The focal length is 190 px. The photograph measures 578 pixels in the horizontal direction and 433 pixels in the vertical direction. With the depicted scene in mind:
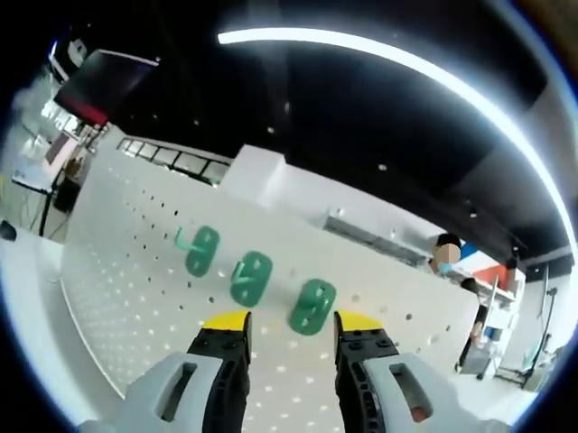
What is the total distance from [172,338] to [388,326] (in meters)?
0.194

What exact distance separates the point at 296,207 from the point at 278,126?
1.179 metres

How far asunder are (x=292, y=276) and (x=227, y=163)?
3804 mm

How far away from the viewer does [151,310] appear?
5.60 inches

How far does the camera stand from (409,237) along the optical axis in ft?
8.046

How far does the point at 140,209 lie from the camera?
17.8 cm

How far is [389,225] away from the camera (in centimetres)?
254.1

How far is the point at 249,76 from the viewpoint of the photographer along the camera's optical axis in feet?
5.429

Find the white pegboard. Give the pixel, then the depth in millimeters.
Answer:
(135, 271), 156 millimeters

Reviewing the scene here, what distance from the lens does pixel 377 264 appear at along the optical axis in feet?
0.445

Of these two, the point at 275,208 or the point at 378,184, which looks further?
the point at 275,208

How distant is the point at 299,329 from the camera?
12.8 centimetres

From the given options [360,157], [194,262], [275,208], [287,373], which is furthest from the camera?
[275,208]

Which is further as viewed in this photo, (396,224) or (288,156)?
(288,156)

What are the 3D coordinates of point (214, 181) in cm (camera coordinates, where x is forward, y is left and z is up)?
(352.2, 154.3, 81.8)

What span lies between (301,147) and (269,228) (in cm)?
258.1

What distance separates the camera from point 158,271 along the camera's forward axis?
0.502 feet

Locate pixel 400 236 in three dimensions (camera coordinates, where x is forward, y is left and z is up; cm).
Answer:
(247.4, -157.8, -20.3)
